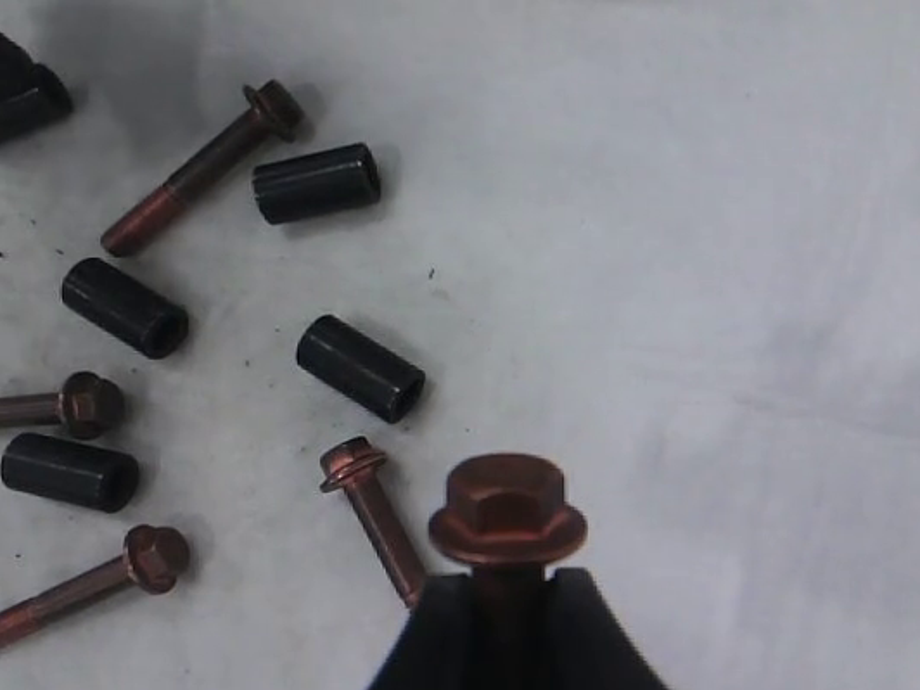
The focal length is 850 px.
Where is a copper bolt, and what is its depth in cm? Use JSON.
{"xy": [350, 466], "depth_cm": 23.6}
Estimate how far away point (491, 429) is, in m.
0.240
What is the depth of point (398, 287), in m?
0.250
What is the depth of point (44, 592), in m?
0.249
